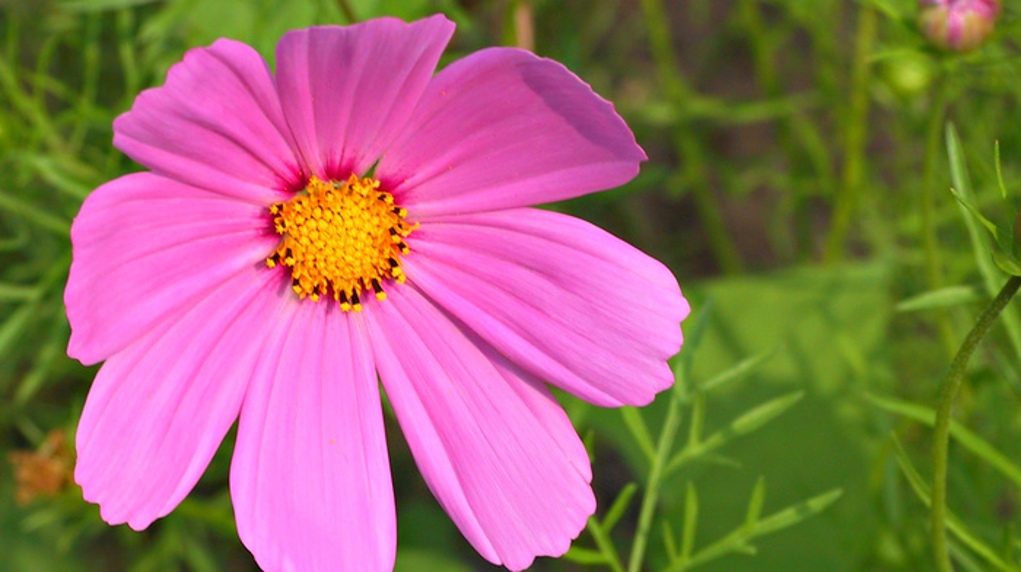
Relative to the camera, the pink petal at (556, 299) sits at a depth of 0.189 metres.
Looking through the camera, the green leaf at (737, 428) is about 0.207 metres away.
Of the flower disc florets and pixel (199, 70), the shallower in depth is pixel (199, 70).
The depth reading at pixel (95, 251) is 0.172 metres.
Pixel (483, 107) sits 0.179 metres from the camera.
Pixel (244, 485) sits 0.186 metres from the camera.
